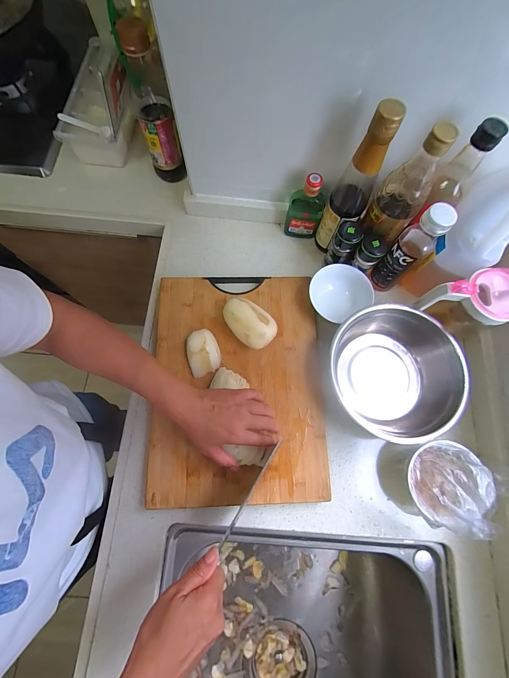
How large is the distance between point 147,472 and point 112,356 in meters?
0.202

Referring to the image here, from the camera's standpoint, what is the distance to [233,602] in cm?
57.8

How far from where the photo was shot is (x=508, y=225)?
1.270ft

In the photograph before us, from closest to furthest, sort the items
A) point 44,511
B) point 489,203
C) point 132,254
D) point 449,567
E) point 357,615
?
point 44,511
point 489,203
point 449,567
point 357,615
point 132,254

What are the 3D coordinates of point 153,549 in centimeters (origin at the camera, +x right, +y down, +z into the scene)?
(-15.1, 31.6, 42.9)

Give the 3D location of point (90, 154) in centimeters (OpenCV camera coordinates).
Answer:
(-34.3, -38.6, 59.9)

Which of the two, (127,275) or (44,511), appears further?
(127,275)

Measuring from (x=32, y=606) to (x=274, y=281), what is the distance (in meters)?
0.496

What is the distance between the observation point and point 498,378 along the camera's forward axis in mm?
479

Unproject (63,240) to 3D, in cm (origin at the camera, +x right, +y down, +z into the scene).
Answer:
(-47.7, -24.6, 71.5)

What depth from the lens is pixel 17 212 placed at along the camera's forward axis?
23.23 inches

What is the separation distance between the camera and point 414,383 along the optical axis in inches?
19.79

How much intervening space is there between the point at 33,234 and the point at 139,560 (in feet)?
2.432

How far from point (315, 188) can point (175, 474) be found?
508mm

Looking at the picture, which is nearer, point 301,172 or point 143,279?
point 301,172

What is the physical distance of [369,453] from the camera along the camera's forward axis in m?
0.470

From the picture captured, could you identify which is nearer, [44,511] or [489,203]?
[44,511]

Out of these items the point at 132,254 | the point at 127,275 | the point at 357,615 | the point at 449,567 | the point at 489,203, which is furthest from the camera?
the point at 127,275

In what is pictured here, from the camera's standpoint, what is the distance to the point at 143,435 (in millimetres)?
467

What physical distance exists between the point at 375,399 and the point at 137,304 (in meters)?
0.961

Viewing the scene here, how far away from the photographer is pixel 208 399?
402mm

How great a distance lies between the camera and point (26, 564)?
0.231 m

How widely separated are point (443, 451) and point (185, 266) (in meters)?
0.530
